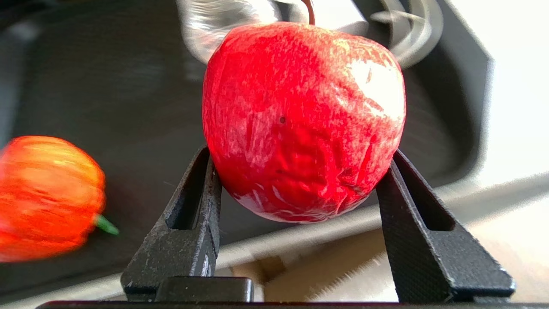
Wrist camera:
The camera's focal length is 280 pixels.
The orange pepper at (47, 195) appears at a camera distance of 6.1 inches.
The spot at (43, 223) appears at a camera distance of 6.1 inches.
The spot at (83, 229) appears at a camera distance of 6.9 inches.
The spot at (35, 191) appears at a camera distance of 6.0 inches.
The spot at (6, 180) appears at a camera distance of 5.8 inches.
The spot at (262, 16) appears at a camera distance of 7.7 inches.
